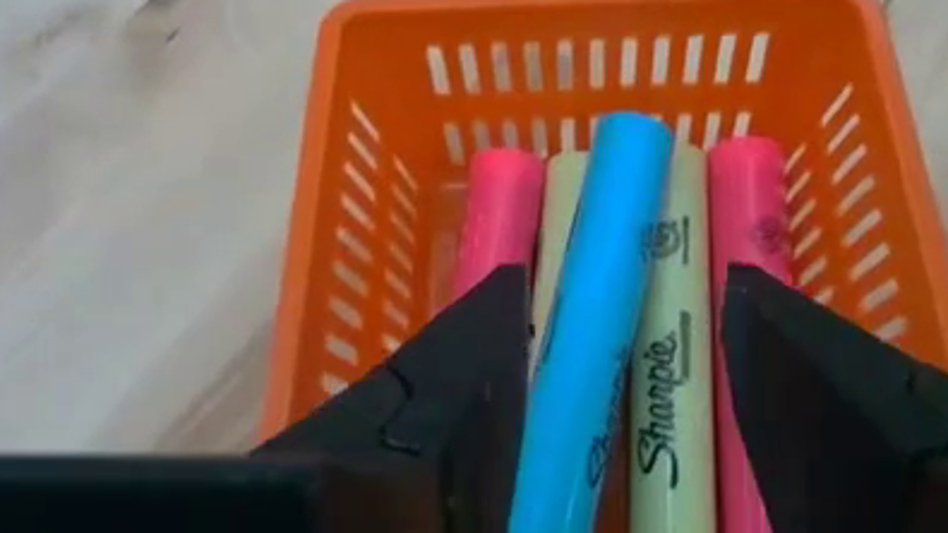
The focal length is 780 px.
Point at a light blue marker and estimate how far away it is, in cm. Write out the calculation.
Location: (586, 354)
Edges: (543, 347), (625, 364)
Apparent span = sqrt((625 - 543)^2 + (364 - 347)^2) = 84 px
Real span: about 1.6 cm
Depth = focal length * real span / apparent span = 780 * 1.6 / 84 = 14.9 cm
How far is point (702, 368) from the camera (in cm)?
16.0
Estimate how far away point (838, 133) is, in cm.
15.9
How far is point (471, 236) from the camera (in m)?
0.18
